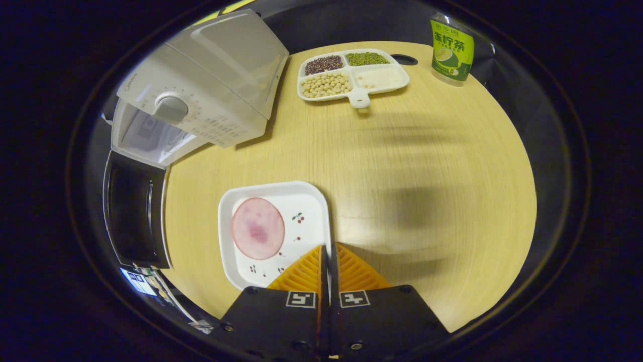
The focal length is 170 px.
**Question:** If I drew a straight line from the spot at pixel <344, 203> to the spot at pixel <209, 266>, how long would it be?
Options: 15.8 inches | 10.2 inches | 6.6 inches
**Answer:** 10.2 inches

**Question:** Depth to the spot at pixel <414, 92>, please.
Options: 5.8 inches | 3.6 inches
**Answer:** 5.8 inches

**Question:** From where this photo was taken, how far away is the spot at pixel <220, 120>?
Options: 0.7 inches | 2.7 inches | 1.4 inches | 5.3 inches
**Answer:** 5.3 inches

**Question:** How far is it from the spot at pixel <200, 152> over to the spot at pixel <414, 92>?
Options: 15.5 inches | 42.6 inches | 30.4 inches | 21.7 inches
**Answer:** 15.5 inches

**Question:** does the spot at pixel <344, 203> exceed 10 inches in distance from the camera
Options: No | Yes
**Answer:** No

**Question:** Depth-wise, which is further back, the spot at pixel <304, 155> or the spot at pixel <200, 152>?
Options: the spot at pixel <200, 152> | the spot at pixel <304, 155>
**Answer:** the spot at pixel <200, 152>

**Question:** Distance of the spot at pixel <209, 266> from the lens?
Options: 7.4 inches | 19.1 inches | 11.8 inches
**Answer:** 7.4 inches

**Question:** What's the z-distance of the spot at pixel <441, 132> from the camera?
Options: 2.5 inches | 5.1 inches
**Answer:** 5.1 inches

